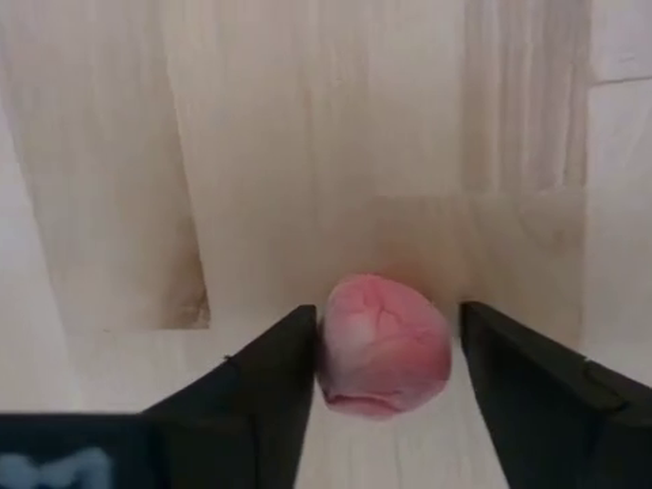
Is a pink berry visible? Answer: yes
i need the depth for pixel column 376, row 22
Answer in a sentence. Answer: Pixel column 376, row 22 appears at a camera distance of 8.1 centimetres.
I'd like the distance from the camera to pixel column 300, row 205. Answer in a sentence. Answer: Pixel column 300, row 205 has a depth from the camera of 9.3 centimetres.
